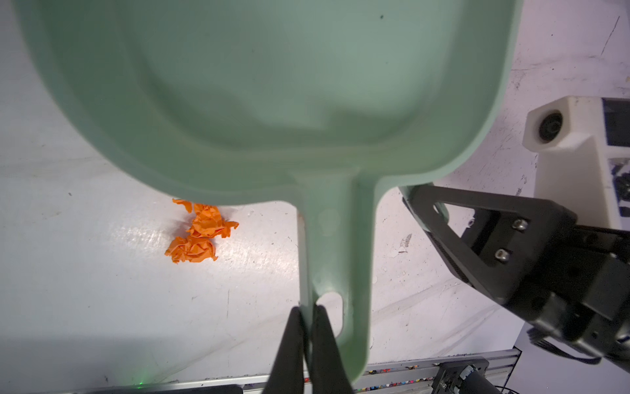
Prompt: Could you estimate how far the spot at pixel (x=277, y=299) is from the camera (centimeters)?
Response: Roughly 23.6 centimeters.

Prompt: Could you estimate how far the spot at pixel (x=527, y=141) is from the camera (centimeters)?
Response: Roughly 17.5 centimeters.

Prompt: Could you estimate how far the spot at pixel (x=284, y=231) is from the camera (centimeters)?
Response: Roughly 22.1 centimeters.

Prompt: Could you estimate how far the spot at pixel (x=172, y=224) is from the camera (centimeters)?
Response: Roughly 17.6 centimeters.

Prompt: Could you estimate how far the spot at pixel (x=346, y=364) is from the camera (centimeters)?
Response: Roughly 9.4 centimeters.

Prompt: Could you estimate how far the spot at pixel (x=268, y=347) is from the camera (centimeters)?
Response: Roughly 24.6 centimeters.

